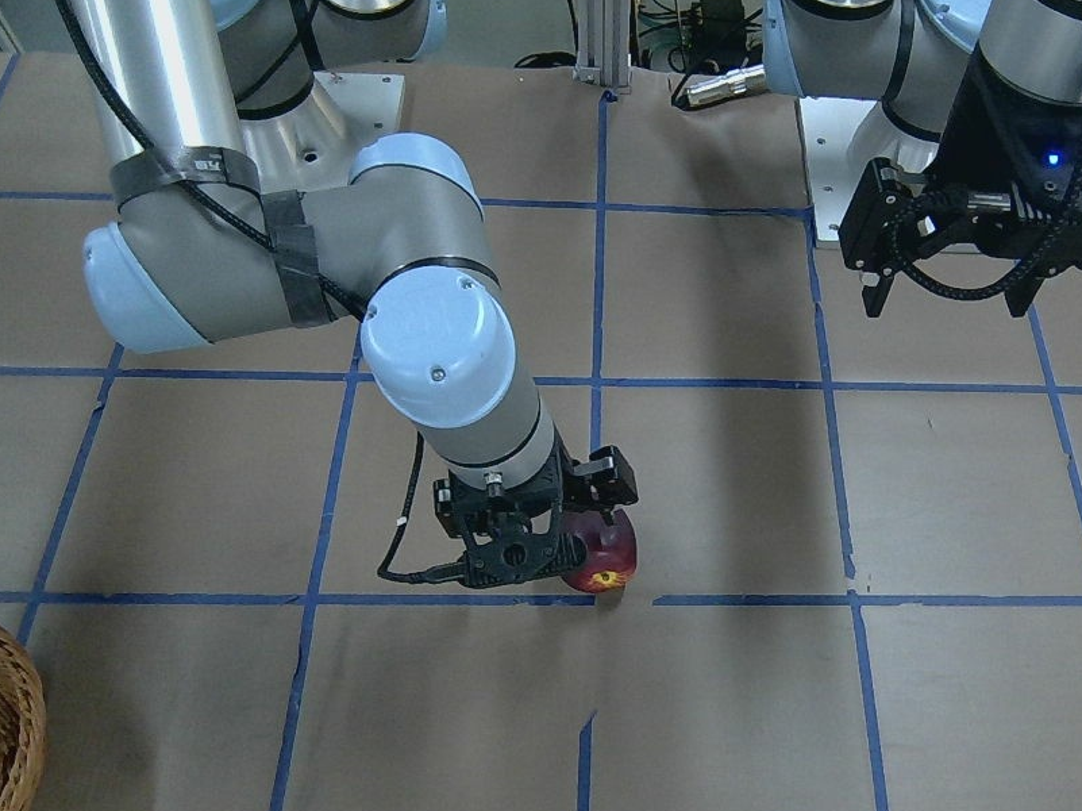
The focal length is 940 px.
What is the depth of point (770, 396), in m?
0.972
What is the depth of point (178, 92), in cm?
53.2
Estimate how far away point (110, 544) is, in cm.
86.1
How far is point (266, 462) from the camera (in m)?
0.905
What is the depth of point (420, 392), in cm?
49.3
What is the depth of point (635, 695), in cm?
81.1
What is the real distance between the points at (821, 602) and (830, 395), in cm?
23.4
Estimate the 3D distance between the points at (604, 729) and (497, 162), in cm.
68.0
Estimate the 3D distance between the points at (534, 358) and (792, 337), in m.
0.276
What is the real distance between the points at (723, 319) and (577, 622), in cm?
37.8
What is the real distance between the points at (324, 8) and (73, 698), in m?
0.668
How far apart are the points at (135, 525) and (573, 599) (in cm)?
41.2
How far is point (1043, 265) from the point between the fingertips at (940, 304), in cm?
6.5
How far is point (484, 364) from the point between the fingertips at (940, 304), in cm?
28.7
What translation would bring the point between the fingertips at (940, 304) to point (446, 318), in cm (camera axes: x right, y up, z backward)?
-28.7, -2.3, 9.6
